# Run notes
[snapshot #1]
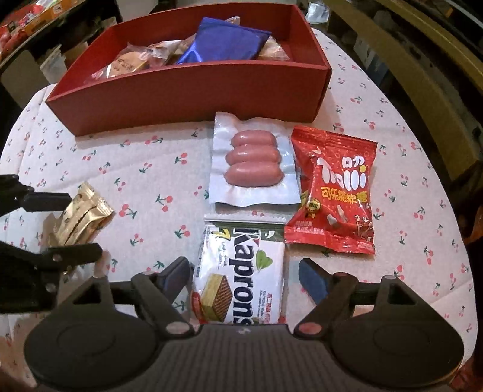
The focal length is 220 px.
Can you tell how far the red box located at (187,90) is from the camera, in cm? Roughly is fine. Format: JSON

{"estimate_cm": 17}

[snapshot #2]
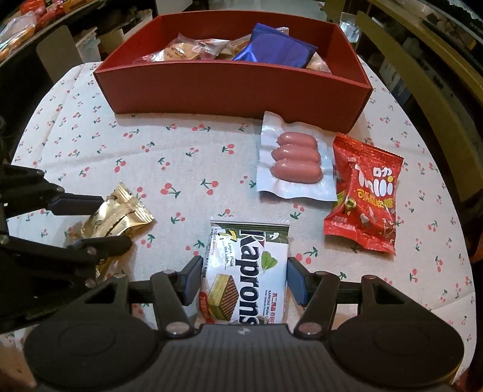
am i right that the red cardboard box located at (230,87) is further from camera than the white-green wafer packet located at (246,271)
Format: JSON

{"estimate": true}

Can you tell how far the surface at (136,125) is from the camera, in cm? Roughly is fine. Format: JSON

{"estimate_cm": 22}

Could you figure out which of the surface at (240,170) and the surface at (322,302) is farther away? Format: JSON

{"estimate": "surface at (240,170)"}

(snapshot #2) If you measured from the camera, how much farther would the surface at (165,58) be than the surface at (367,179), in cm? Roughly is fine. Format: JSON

{"estimate_cm": 3}

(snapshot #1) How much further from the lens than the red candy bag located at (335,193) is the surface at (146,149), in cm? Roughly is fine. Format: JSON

{"estimate_cm": 4}

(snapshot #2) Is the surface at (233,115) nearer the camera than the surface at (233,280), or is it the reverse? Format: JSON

{"estimate": "surface at (233,280)"}

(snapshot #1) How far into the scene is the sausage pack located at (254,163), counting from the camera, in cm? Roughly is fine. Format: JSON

{"estimate_cm": 17}

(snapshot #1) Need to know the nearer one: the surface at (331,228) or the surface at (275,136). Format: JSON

{"estimate": "surface at (331,228)"}

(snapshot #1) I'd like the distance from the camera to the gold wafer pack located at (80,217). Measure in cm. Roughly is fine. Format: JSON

{"estimate_cm": 16}

